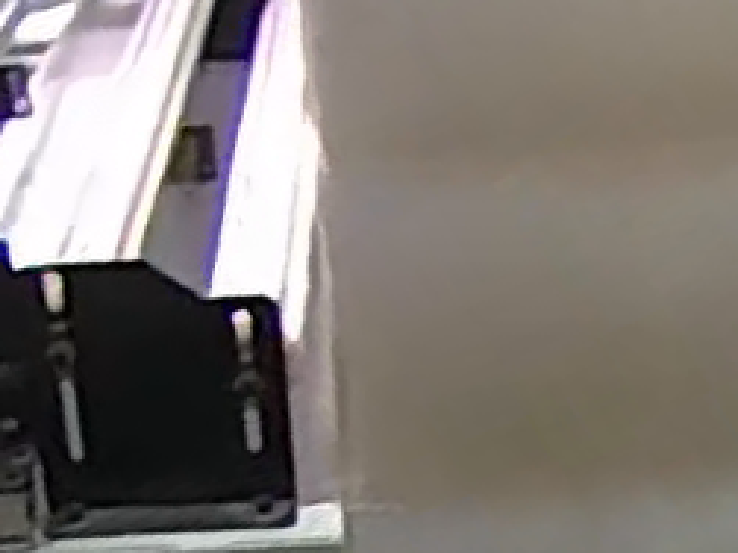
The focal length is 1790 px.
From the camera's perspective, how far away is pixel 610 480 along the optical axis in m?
1.290

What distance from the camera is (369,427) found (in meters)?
1.296

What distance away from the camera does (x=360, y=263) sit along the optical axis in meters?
1.259

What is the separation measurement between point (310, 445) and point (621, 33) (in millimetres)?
371

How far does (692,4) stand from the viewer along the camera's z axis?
45.90 inches

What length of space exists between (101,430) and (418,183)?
281mm

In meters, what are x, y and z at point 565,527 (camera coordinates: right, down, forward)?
(0.145, 0.184, 1.303)

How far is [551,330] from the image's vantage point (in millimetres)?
1268

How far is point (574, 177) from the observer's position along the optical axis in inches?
48.19

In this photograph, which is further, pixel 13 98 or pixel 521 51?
pixel 13 98

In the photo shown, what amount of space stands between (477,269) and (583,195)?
3.56 inches

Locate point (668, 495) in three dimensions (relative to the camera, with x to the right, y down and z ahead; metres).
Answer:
(0.217, 0.159, 1.286)

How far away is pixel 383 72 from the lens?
3.907 ft

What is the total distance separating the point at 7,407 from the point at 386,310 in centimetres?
27.3

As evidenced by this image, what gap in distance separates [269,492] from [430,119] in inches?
11.24

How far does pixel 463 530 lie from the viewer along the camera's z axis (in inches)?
51.52

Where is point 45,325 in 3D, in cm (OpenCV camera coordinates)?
(-21.6, 3.3, 120.2)

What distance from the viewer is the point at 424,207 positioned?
4.067 feet

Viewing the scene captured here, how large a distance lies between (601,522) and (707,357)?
5.80 inches
